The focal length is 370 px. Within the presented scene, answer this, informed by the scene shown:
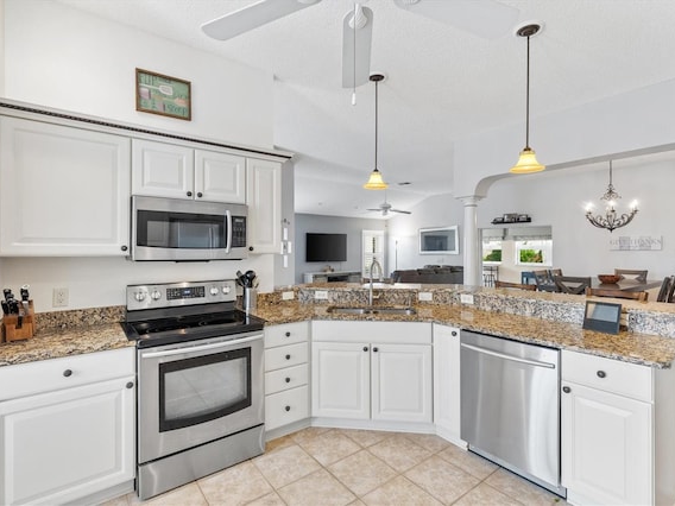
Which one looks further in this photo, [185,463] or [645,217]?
[645,217]

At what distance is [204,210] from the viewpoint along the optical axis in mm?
2506

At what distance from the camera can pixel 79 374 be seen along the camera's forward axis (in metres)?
1.81

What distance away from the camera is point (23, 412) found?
66.3 inches

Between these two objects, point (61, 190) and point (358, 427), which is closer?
point (61, 190)

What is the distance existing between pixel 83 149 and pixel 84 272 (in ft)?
2.52

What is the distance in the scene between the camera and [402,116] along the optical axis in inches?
154

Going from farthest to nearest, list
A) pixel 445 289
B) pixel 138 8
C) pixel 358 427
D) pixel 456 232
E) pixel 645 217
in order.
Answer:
1. pixel 456 232
2. pixel 645 217
3. pixel 445 289
4. pixel 358 427
5. pixel 138 8

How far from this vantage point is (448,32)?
2.39m

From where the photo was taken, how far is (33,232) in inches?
77.7

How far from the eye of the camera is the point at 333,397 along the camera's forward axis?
268 centimetres

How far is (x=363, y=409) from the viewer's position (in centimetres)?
264

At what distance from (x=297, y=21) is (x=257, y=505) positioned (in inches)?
111

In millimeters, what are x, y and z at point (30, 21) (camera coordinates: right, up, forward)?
(-1813, 1364, 2159)

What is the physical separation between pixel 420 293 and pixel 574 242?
5212 millimetres

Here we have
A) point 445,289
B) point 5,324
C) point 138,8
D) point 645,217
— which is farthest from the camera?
point 645,217

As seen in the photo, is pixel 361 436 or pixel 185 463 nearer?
pixel 185 463

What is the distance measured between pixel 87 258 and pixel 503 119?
12.9ft

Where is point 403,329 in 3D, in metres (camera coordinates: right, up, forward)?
(0.47, -0.55, 2.60)

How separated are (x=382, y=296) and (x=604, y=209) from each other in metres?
5.56

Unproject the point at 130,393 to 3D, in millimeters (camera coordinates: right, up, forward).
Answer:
(-1104, -751, 1949)

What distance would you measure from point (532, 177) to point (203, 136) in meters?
6.49

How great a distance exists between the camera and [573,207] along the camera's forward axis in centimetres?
681
